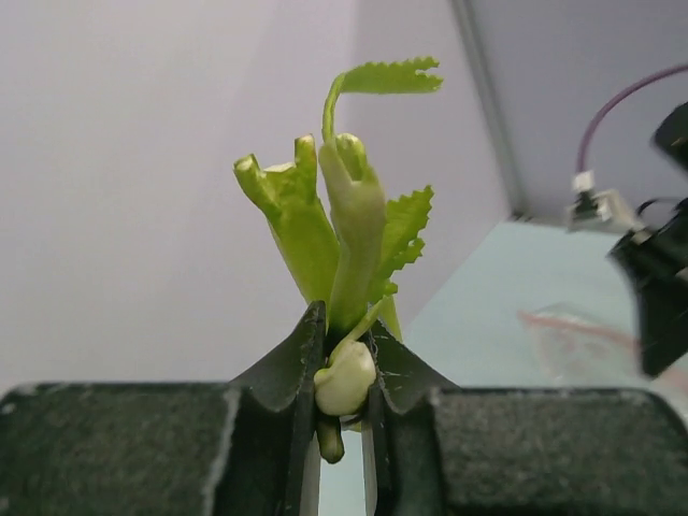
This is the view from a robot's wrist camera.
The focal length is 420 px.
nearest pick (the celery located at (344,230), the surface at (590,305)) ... celery located at (344,230)
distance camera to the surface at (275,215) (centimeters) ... 14.0
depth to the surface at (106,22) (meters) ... 0.511
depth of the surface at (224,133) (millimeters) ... 630
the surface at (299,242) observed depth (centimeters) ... 14.2
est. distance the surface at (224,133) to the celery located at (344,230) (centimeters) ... 57.2
